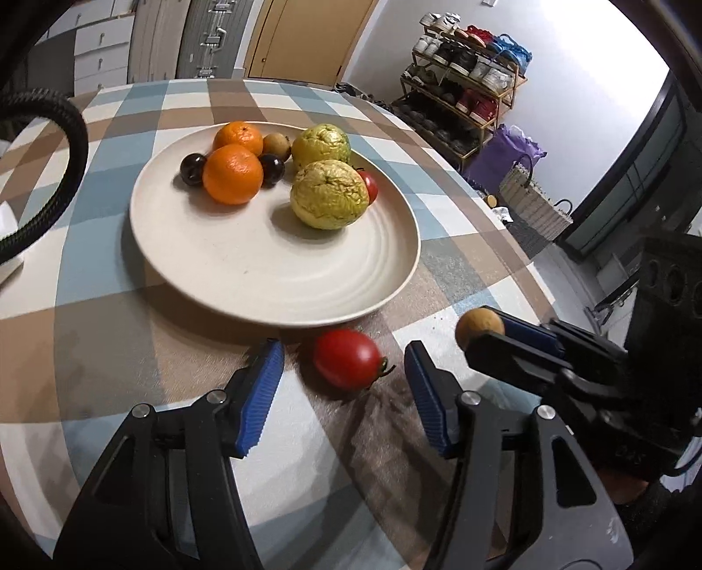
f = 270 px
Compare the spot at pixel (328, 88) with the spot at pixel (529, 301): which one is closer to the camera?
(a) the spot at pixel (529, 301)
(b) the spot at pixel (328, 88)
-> a
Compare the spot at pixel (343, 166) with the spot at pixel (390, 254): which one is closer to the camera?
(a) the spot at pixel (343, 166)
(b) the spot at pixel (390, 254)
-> a
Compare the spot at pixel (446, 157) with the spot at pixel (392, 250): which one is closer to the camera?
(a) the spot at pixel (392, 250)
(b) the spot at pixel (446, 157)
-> a
